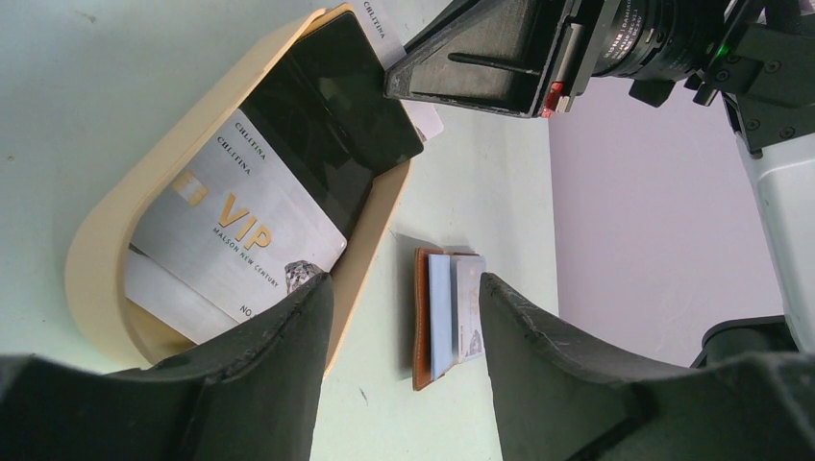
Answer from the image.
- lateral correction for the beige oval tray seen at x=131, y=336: left
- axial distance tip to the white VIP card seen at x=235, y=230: 0.024 m
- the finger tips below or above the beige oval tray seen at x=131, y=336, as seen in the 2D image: above
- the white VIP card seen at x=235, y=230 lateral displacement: left 0.067 m
